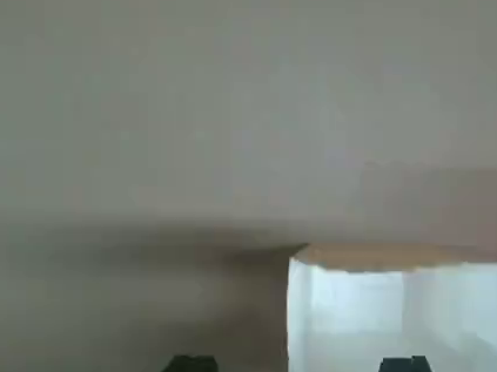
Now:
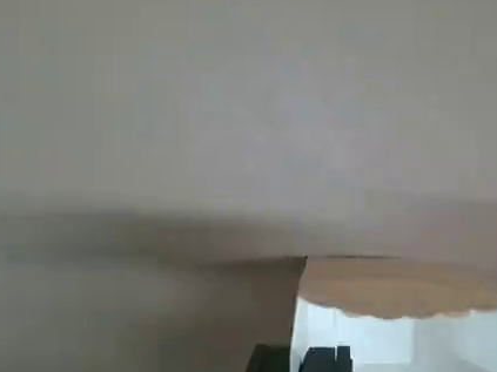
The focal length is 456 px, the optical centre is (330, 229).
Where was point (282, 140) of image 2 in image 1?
[281, 139]
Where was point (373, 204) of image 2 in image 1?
[370, 192]
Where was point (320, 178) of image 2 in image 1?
[319, 172]
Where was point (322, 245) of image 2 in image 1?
[326, 233]
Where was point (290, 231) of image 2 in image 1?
[296, 222]
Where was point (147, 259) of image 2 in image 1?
[168, 257]
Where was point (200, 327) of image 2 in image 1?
[221, 316]
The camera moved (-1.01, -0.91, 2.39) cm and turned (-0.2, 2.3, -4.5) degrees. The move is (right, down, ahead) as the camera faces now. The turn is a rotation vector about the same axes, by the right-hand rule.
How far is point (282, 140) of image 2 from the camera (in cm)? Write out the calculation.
In image 1: (281, 139)
Lens distortion: small
With the camera's turn undone = (281, 139) rotated by (0.2, -2.3, 4.5) degrees = (270, 133)
Disparity in x = 270 − 282 = -12 px
Pixels from centre = 270 − 330 = -60 px
Depth = (focal length × move right − pixels from centre × move ahead) / disparity = (456 × (-1.01) − (-60) × 2.39) / (-12) = (-460.56 − (-143.4)) / (-12) = -317.16 / (-12) = 26.4 cm
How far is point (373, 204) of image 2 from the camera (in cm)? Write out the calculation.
In image 1: (370, 192)
Lens distortion: small
With the camera's turn undone = (370, 192) rotated by (0.2, -2.3, 4.5) degrees = (354, 193)
Disparity in x = 354 − 373 = -19 px
Pixels from centre = 354 − 330 = 24 px
Depth = (focal length × move right − pixels from centre × move ahead) / disparity = (456 × (-1.01) − 24 × 2.39) / (-19) = (-460.56 − 57.36) / (-19) = -517.92 / (-19) = 27.3 cm
